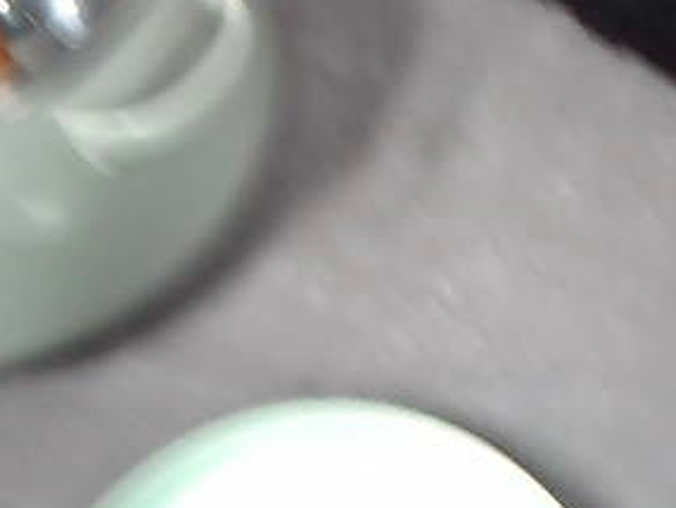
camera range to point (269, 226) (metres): 0.449
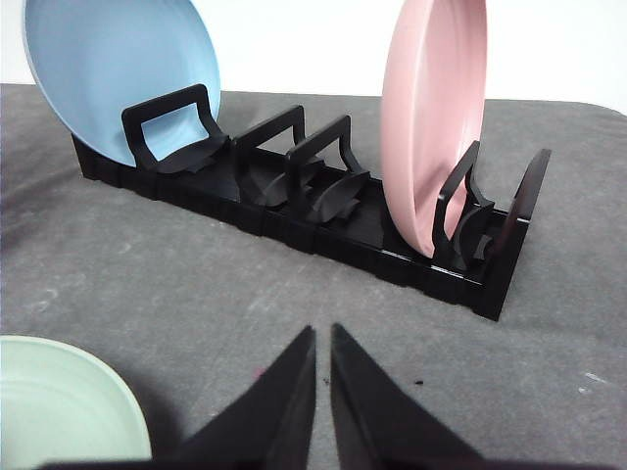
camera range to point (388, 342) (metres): 0.276
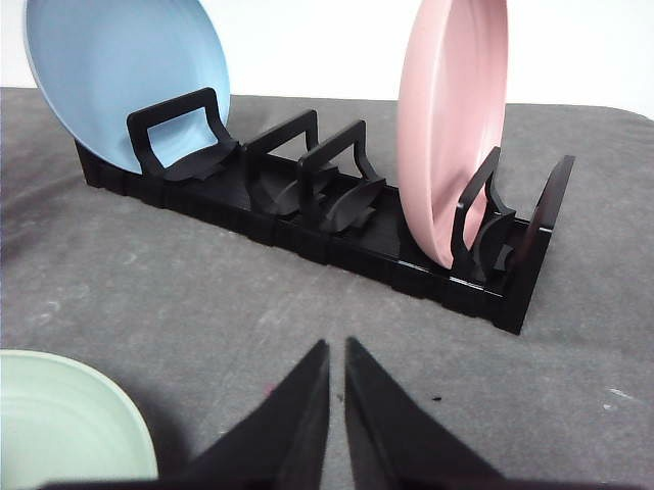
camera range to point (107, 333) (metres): 0.284
